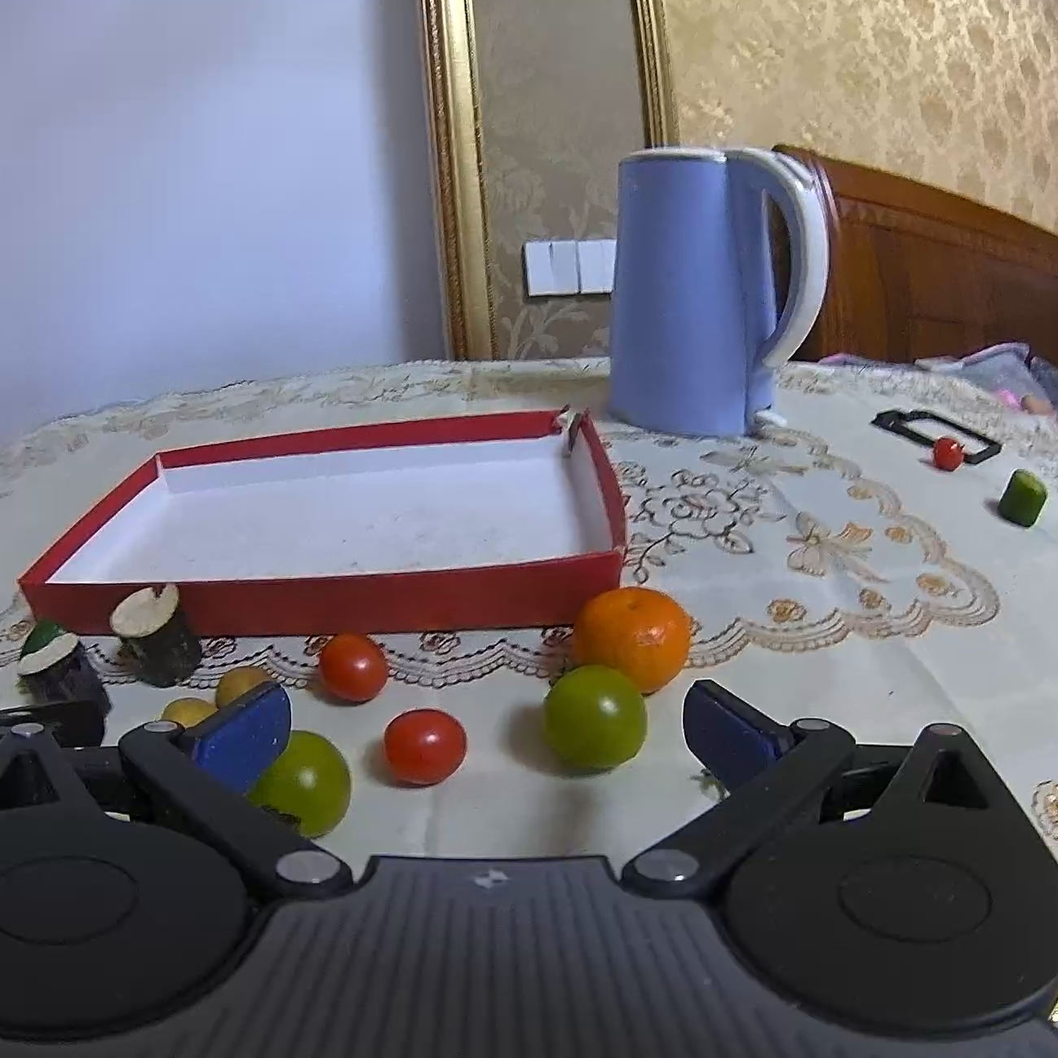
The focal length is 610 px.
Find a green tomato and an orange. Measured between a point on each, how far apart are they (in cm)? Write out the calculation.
Green tomato: at (597, 720), depth ≈ 18.0 cm
Orange: at (628, 629), depth ≈ 21.0 cm
Offset in the image plane ≈ 2.9 cm
Depth offset = 21.0 − 18.0 = 3.0 cm
Total distance = √(offset in the image plane² + depth offset²) = √(2.9² + 3.0²) = 4.2 cm
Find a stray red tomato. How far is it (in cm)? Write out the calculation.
Location: (424, 743)
Edges: (385, 755), (466, 739)
Size in the image = √((466 − 385)² + (755 − 739)²) = 83 px
Actual size ≈ 2.6 cm
Depth = focal length × actual size ÷ size in the image = 610 × 2.6 ÷ 83 = 19.1 cm
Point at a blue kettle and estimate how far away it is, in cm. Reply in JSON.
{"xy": [701, 342], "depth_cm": 42.4}
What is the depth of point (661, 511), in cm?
34.7
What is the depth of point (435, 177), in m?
0.83
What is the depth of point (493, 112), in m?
0.79
